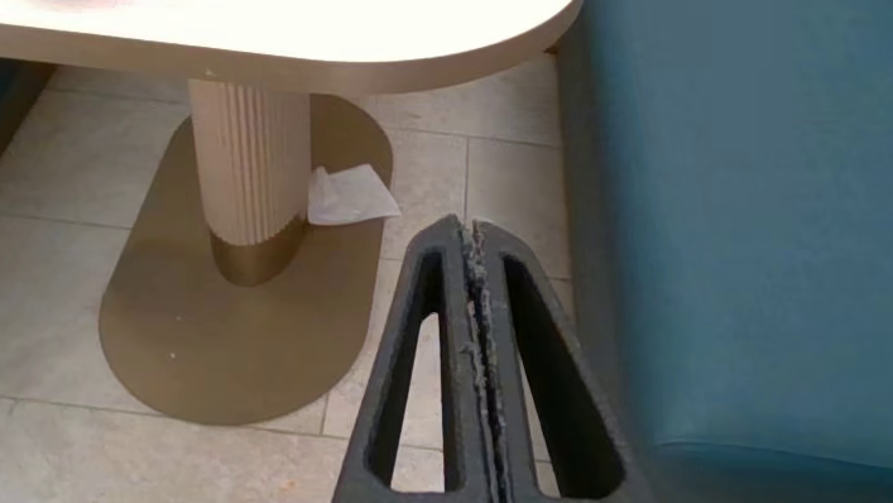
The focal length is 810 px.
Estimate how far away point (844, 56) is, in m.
0.931
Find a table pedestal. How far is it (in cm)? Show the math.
Location: (244, 284)
Opposite edges: (130, 234), (373, 280)
Span in the image = √((373 − 130)² + (280 − 234)²) = 247 px
True span ≈ 38.1 cm
Depth = focal length × true span ÷ span in the image = 810 × 38.1 ÷ 247 = 124.9 cm
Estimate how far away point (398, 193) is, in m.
1.331
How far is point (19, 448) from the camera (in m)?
1.004
